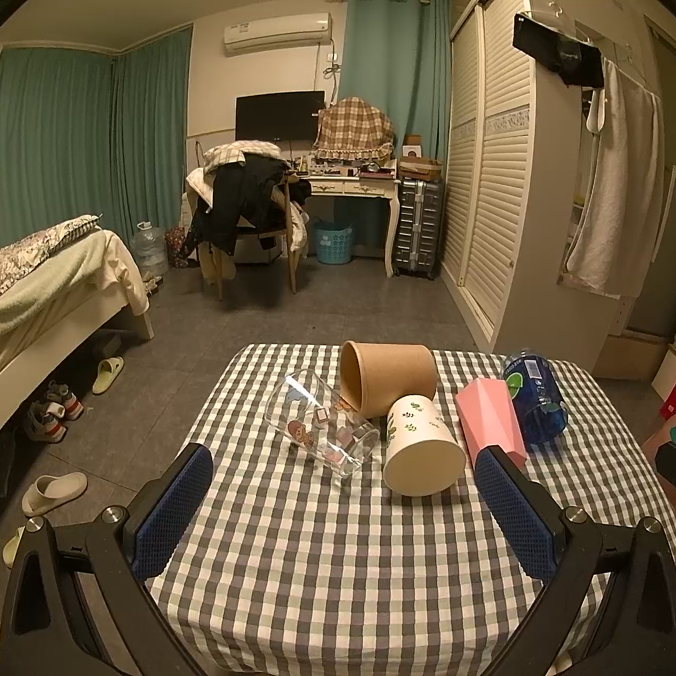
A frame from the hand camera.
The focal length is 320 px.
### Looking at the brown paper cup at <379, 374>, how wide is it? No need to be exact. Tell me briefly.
To fit around the brown paper cup at <379, 374>, the fingers should spread 7 centimetres.

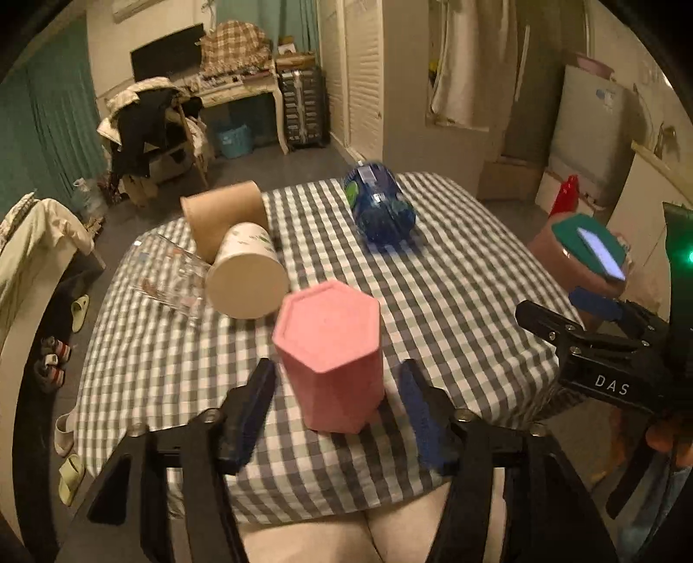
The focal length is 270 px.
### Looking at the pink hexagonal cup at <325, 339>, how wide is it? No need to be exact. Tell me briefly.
To fit around the pink hexagonal cup at <325, 339>, the fingers should spread 5 centimetres.

